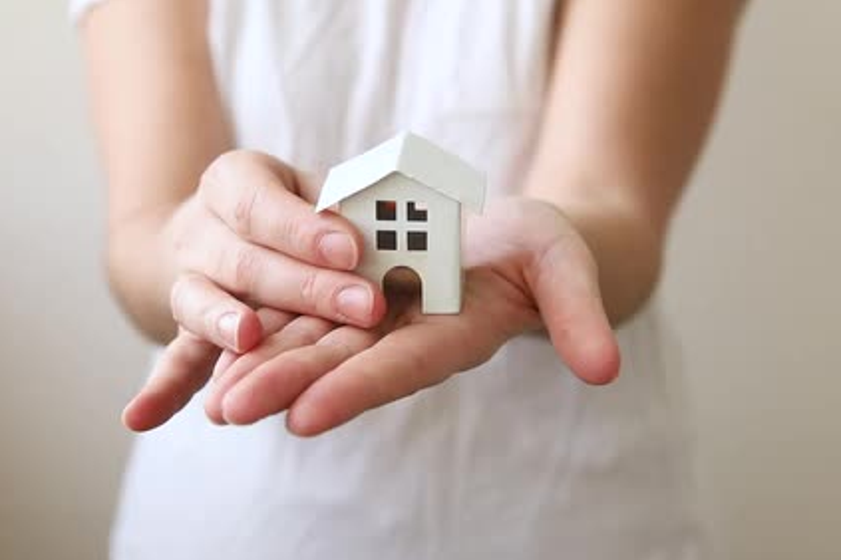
The white model house held in hand seen at [408, 213]: how wide in centimeters?

~5.5 cm.

what depth is the white model house held in hand seen at [408, 213] at
Use centimeters.

~48.9 cm.

